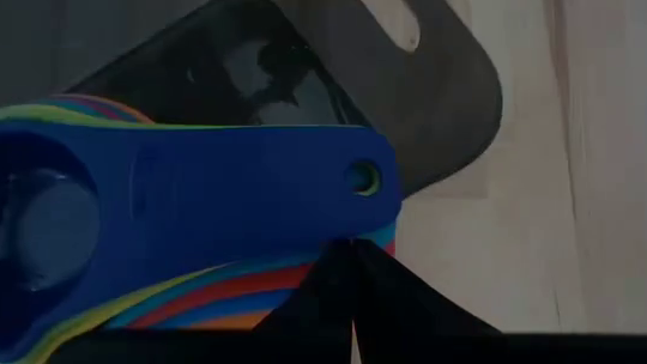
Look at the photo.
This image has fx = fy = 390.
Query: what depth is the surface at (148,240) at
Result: Roughly 9 centimeters.
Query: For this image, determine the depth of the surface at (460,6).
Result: Roughly 21 centimeters.
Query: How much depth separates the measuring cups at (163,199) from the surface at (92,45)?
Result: Roughly 9 centimeters.
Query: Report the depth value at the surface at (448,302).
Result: Roughly 7 centimeters.
